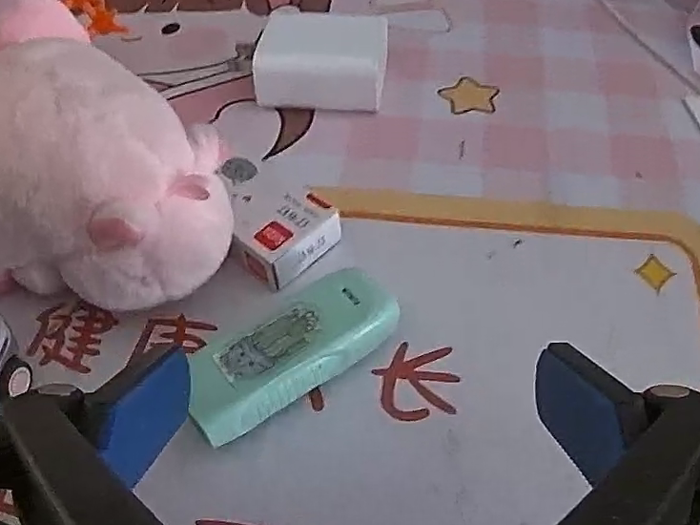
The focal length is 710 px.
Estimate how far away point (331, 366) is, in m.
0.189
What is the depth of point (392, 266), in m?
0.230
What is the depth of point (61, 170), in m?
0.179
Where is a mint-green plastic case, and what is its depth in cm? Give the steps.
Location: (293, 355)
Opposite edges: (267, 317), (312, 389)
Apparent size = sqrt((312 - 267)^2 + (389 - 317)^2) = 85 px
True size ≈ 2.3 cm
Depth = focal length * true size / apparent size = 710 * 2.3 / 85 = 19.2 cm
